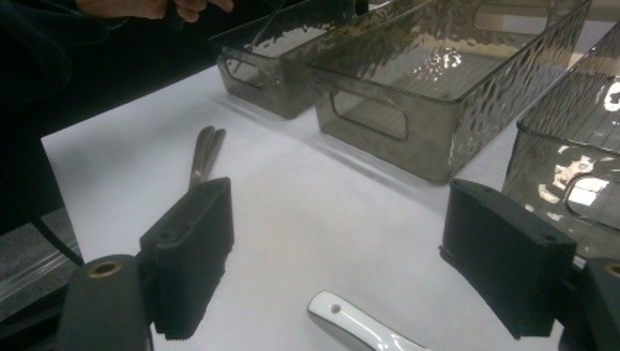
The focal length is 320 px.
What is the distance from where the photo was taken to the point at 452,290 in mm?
192

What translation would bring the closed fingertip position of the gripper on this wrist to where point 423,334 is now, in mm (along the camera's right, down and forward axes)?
(55, 82, 64)

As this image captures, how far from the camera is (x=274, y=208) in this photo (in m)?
0.27

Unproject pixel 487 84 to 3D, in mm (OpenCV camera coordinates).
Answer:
(129, -66, 229)

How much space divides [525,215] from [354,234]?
0.541ft

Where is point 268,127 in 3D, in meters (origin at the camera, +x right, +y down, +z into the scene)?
(-0.048, -0.056, 0.373)

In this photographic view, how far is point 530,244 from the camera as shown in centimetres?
6.8

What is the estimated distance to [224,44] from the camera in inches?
16.99

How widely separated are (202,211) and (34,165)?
4.930 feet

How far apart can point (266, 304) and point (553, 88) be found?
227 mm

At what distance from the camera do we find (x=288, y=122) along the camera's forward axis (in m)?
0.38

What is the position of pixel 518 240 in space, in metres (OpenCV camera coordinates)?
(0.047, 0.015, 0.071)

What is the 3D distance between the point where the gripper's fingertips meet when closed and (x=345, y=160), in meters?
0.19

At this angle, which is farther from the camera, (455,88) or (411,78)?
(411,78)

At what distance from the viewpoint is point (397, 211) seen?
24.6 cm

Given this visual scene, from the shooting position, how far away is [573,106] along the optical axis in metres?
0.26

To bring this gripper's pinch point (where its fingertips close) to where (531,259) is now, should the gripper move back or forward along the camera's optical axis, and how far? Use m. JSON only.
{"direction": "back", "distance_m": 0.045}

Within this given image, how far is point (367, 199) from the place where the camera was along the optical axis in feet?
0.86

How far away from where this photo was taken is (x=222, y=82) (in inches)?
19.67

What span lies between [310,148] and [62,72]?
0.29 meters

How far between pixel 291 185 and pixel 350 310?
0.441 feet

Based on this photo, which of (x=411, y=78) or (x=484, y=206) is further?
(x=411, y=78)

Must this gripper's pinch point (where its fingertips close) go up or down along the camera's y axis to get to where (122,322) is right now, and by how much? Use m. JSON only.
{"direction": "down", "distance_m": 0.016}

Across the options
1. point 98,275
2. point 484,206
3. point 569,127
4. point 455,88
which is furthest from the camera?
point 455,88

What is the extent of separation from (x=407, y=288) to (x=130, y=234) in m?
0.23

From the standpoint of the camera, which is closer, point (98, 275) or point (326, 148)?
point (98, 275)

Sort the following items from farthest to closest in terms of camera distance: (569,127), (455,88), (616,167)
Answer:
1. (455,88)
2. (569,127)
3. (616,167)
